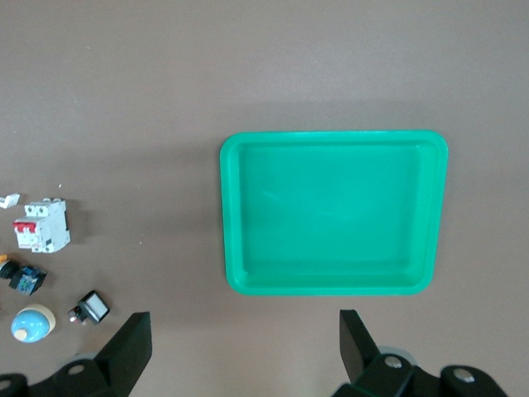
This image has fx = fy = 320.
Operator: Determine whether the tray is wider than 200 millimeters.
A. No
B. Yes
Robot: B
